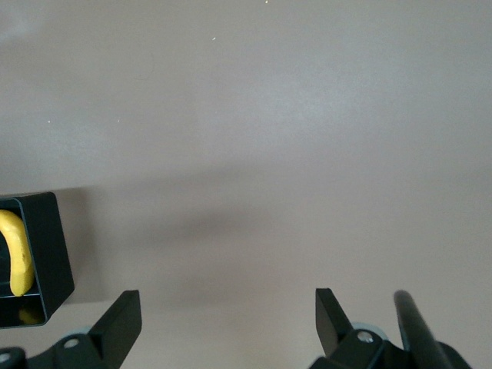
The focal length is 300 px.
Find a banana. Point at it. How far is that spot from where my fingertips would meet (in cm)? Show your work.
Where the fingertips would meet: at (228, 294), depth ~ 16.4 cm
Banana: at (17, 257), depth ~ 53.6 cm
Ahead = object depth - fingertip depth = 53.6 - 16.4 = 37.2 cm
Right of the fingertips ~ -40.9 cm
Down from the fingertips ~ 7.2 cm
Total distance = sqrt(ahead**2 + right**2 + down**2) = sqrt(37.2**2 + (-40.9)**2 + 7.2**2) = 55.8 cm
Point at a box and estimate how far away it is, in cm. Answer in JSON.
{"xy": [47, 254], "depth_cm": 55.0}
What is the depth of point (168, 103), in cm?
56.1
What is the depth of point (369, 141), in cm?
56.2
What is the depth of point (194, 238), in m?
0.604
